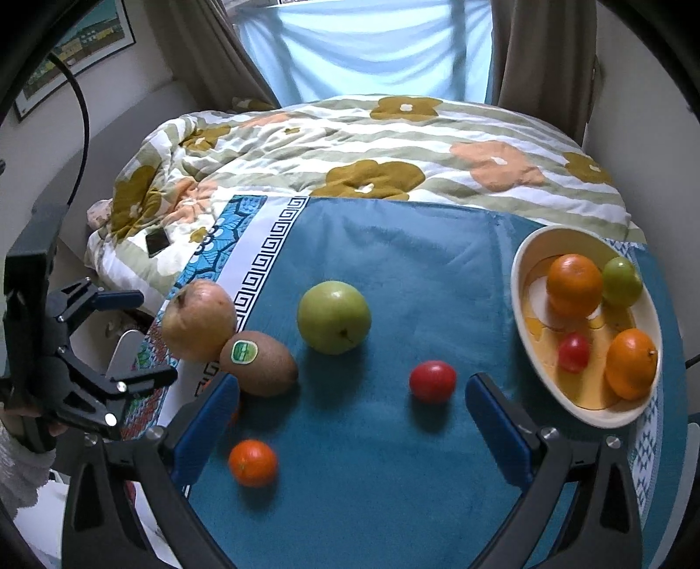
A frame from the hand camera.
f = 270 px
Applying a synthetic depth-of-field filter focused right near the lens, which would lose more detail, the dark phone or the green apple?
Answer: the dark phone
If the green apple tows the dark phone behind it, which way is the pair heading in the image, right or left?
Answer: right
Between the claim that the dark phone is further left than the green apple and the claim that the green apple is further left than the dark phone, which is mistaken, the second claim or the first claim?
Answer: the second claim
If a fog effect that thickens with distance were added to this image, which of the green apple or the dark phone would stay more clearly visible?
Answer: the green apple
